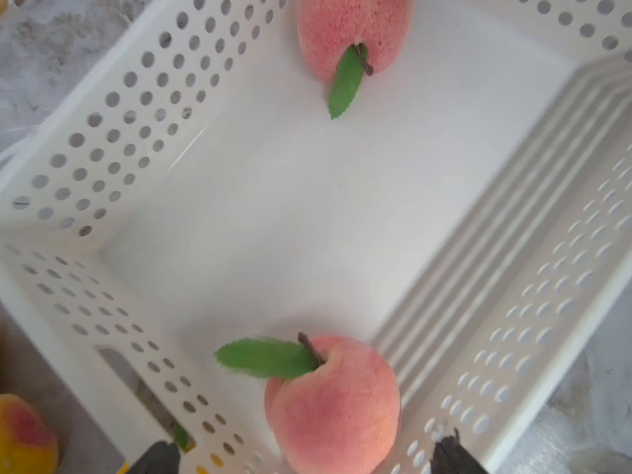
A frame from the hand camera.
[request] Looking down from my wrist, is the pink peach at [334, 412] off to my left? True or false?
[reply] false
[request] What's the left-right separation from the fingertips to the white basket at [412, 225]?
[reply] 2.7 inches right
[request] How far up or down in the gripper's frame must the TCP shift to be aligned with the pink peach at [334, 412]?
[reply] 1.3 inches down
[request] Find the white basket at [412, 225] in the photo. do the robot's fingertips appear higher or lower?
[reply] lower
